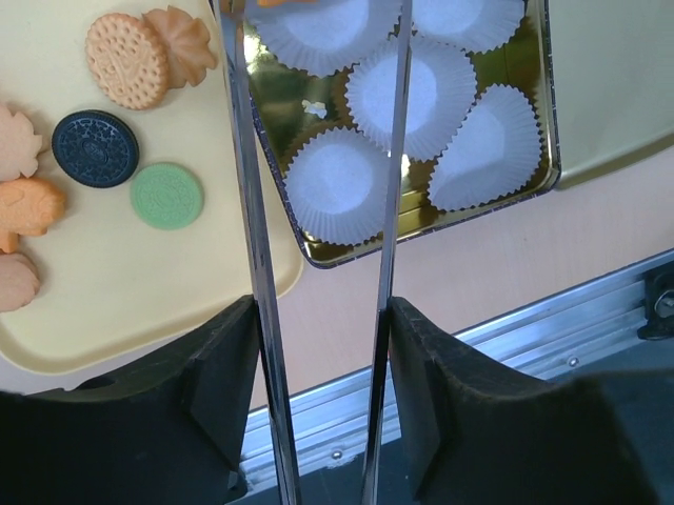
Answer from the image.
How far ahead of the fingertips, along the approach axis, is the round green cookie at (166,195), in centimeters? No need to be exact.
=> The round green cookie at (166,195): 12 centimeters.
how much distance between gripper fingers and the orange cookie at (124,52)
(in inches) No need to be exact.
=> roughly 7 inches
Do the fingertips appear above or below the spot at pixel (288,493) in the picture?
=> The fingertips appear above the spot at pixel (288,493) in the picture.
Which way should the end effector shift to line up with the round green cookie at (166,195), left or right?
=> Left, as far as I can tell.
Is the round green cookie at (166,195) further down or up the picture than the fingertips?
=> The round green cookie at (166,195) is further up in the picture.
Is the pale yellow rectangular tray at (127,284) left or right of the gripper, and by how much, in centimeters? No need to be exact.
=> Roughly 14 centimeters left for the pale yellow rectangular tray at (127,284).
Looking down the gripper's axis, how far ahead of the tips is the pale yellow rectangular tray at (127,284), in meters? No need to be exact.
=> About 0.09 meters, forward only.
